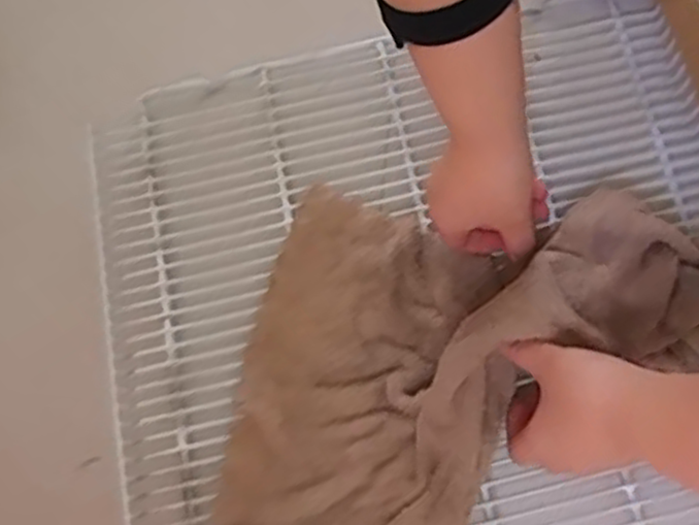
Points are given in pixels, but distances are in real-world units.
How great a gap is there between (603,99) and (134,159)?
1.134 feet

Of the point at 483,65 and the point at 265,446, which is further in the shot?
the point at 265,446

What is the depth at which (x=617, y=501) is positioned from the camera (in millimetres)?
487

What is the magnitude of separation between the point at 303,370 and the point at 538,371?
16.2 centimetres

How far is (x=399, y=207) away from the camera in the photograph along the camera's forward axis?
548 mm

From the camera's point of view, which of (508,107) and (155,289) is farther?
(155,289)

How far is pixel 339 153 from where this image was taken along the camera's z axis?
1.858 ft

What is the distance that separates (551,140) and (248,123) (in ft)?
0.726

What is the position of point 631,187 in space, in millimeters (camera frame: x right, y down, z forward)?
(200, -53, 528)

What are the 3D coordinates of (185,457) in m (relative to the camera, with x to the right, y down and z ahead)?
(-0.101, 0.121, 0.531)

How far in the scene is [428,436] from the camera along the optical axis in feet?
1.571

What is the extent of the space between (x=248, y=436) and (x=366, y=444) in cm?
7.4

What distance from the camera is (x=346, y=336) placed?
52.7 cm

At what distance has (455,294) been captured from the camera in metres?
0.517

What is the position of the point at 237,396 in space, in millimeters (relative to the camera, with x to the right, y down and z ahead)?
(-69, 84, 530)

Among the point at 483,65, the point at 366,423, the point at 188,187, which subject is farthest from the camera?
the point at 188,187

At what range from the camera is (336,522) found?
1.645ft

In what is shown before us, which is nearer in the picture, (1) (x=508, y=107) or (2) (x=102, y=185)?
(1) (x=508, y=107)

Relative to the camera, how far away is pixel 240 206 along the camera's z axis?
0.565m

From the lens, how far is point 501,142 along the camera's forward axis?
425 mm

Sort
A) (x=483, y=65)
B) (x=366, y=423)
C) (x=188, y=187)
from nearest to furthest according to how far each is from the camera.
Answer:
(x=483, y=65) → (x=366, y=423) → (x=188, y=187)

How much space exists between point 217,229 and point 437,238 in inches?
6.14

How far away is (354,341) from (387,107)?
172 mm
